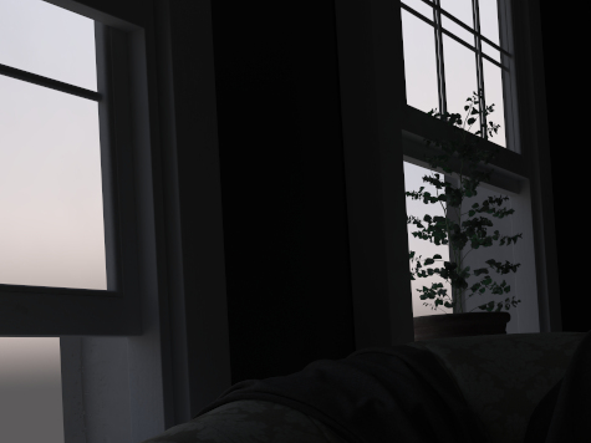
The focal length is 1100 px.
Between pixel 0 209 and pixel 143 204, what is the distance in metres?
0.41

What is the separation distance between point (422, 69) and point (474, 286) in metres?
0.83

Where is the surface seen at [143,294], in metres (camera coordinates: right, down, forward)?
(-0.35, 0.17, 2.57)

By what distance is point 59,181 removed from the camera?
2.43 metres

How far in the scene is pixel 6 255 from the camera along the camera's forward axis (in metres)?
2.27

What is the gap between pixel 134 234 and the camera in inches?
102

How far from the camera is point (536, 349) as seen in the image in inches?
94.7

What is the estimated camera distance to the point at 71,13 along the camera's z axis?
2.55 m

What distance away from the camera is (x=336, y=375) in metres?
2.24

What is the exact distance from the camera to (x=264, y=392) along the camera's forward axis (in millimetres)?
2131

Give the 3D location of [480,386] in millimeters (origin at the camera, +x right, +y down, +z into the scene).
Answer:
(391, 347, 2300)

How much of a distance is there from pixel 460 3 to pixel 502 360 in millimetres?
2511

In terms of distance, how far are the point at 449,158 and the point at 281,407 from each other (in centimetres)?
215

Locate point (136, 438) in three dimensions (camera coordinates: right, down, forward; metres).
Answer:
(-0.37, 0.51, 2.55)

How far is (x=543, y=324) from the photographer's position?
4974mm

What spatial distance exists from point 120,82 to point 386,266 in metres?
1.26

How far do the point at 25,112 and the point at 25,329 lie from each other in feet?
1.53

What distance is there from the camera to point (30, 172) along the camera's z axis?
2360 millimetres
